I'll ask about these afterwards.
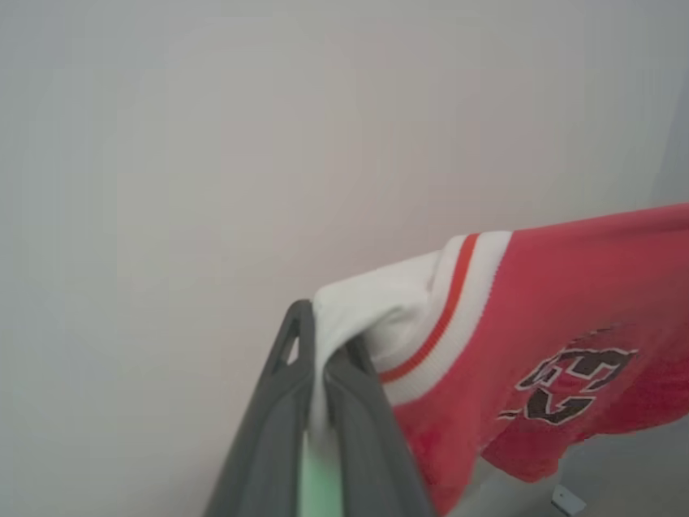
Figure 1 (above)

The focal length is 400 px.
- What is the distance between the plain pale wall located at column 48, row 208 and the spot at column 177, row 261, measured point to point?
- Roughly 7.6 centimetres.
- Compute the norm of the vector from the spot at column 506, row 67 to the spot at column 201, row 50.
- Roughly 23.8 centimetres.
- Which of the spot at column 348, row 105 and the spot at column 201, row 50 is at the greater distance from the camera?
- The spot at column 348, row 105.
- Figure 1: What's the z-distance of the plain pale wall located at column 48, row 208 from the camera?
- Roughly 21.0 centimetres.
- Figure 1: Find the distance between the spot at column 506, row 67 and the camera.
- Roughly 33.0 centimetres.
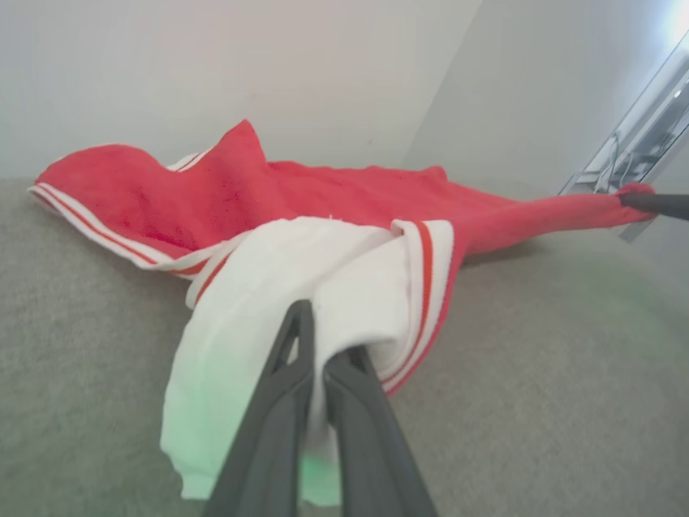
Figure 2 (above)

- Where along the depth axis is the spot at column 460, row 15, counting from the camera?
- Roughly 58.1 centimetres.
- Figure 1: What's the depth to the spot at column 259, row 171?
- Roughly 26.0 centimetres.
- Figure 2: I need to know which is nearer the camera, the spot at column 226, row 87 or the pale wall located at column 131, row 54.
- The pale wall located at column 131, row 54.
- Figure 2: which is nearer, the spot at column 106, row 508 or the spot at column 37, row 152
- The spot at column 106, row 508.
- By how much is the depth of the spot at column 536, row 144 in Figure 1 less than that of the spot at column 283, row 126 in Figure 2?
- 16.4 centimetres.
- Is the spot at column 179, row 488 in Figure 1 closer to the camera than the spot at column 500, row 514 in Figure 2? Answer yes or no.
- No.
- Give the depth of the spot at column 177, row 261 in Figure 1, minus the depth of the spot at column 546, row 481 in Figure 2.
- 6.4 centimetres.
